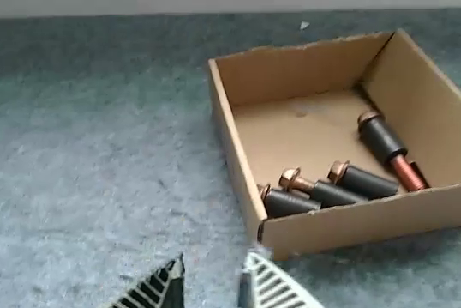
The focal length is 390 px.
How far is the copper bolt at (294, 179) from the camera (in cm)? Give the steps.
Actual span ~ 2.1 cm
Opposite edges: (280, 178), (311, 181)
Span in pixels = sqrt((311 - 280)**2 + (181 - 178)**2) = 31 px
Distance = focal length * actual span / span in pixels = 390 * 2.1 / 31 = 26.4 cm
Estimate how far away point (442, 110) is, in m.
0.26
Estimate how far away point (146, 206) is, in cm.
27.7
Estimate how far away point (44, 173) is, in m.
0.30
